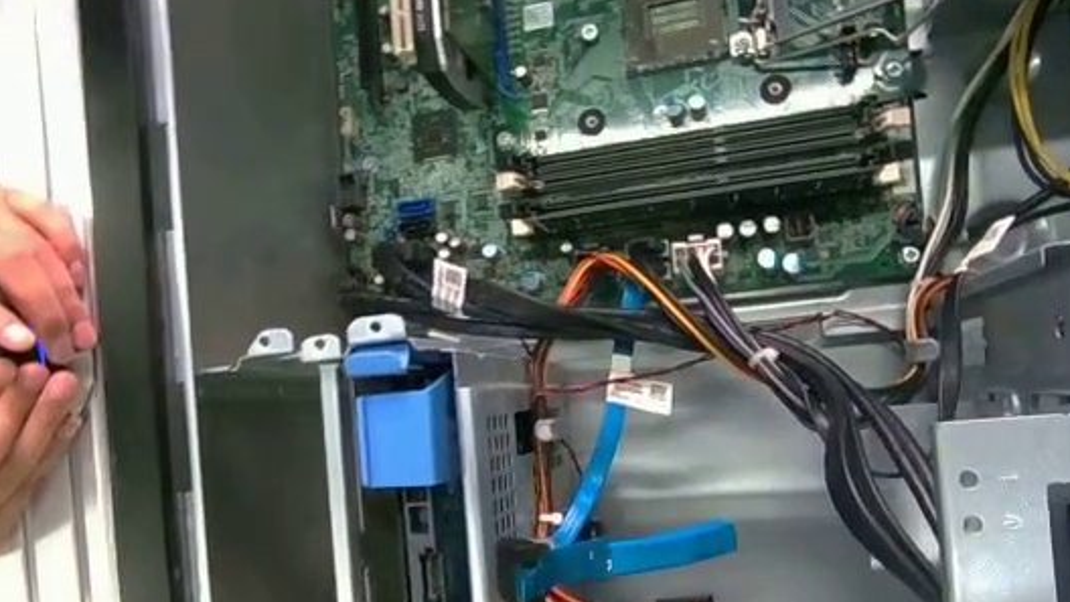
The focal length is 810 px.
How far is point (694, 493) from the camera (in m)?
0.353
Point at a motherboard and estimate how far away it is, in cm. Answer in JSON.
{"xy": [669, 78], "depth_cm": 33.6}
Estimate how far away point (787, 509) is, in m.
0.340
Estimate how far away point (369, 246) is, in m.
0.379
